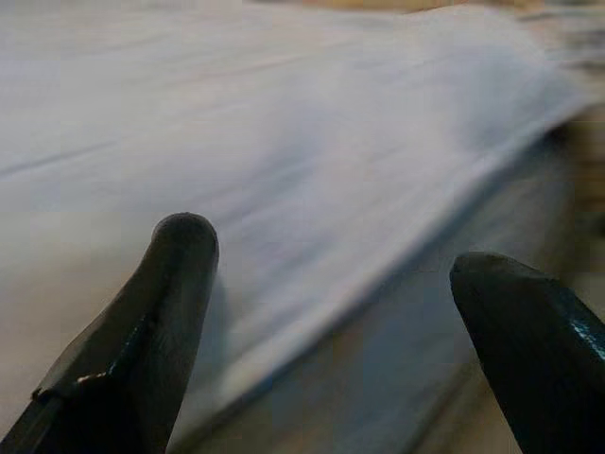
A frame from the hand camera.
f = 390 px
the surface at x=180, y=177 → the surface at x=589, y=320 length: 0.113 meters.
the surface at x=533, y=310 distance from viewpoint: 0.069 meters.
the surface at x=337, y=200 vs the surface at x=589, y=320 nearer: The surface at x=589, y=320.
line length the surface at x=337, y=200 to the surface at x=533, y=310: 0.093 meters.
more remote of the surface at x=557, y=375 and the surface at x=374, y=226: The surface at x=374, y=226.
shallower of the surface at x=180, y=177 and the surface at x=513, y=382: The surface at x=513, y=382.
